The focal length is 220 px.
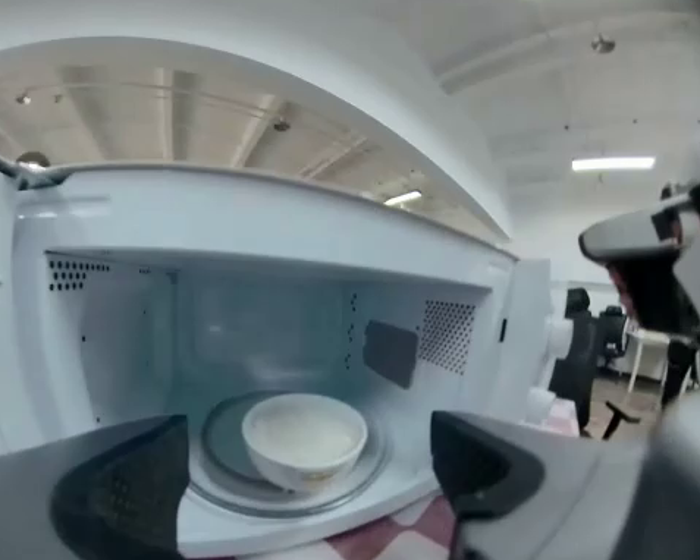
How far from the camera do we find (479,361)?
0.631ft

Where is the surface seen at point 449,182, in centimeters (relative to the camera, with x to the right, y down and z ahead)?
(104.8, -101.6, 220.4)

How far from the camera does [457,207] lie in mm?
4607

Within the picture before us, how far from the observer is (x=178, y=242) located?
7.5 cm

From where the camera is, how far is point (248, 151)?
3566 mm

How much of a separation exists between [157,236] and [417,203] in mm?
5479

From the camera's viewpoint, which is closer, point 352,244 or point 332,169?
point 352,244

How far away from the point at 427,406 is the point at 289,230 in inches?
9.17

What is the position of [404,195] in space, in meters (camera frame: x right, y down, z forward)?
(1.070, -1.637, 4.253)

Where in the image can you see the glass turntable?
(217, 449)

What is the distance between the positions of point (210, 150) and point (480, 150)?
15.216ft

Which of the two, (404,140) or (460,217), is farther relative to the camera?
(460,217)

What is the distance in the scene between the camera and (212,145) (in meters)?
3.425

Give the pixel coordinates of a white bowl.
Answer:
(304, 437)

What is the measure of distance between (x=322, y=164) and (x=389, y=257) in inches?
180.03

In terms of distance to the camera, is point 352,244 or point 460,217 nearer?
point 352,244

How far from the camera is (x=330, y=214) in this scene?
10.6 cm

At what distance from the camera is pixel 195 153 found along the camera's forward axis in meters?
3.516

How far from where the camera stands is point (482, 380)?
0.192 m
